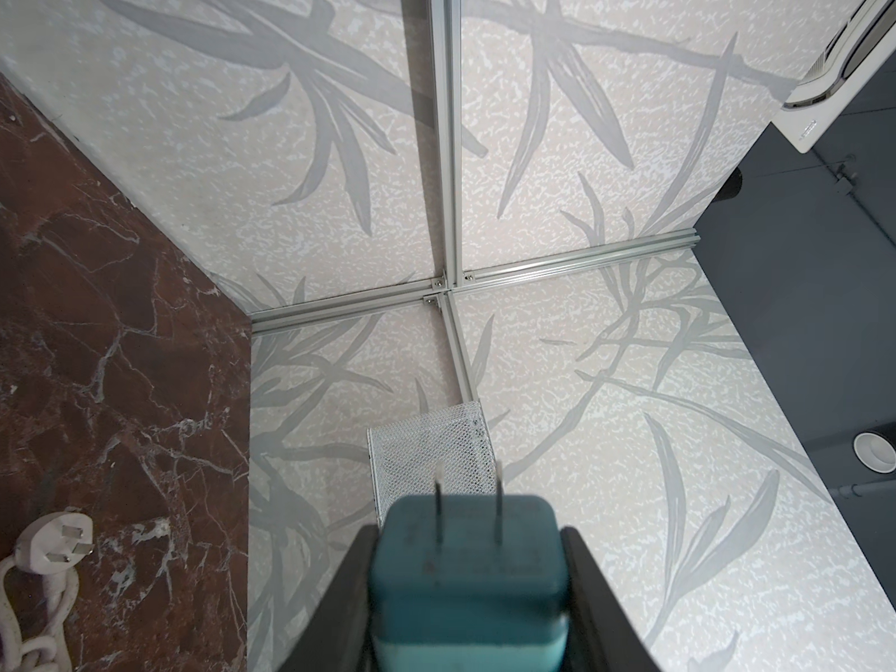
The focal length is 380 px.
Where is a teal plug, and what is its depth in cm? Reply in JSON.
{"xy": [467, 577], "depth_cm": 7.5}
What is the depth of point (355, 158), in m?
0.515
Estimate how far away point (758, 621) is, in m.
0.580
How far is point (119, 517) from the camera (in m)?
0.345
